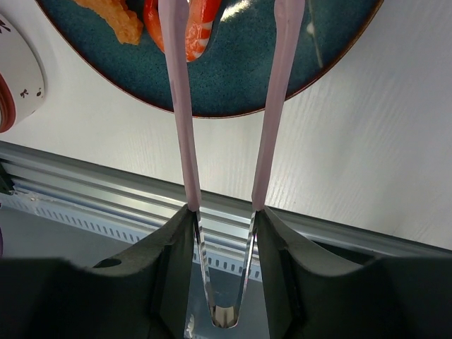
left or right from the fingertips to the food @ (124, 21) = left
camera-to-food @ (124, 21) distance (m) = 0.168
the teal plate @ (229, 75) lateral offset from jaws (m; count right as positive) = 0.003
fingertip approach distance the teal plate (m) = 0.088
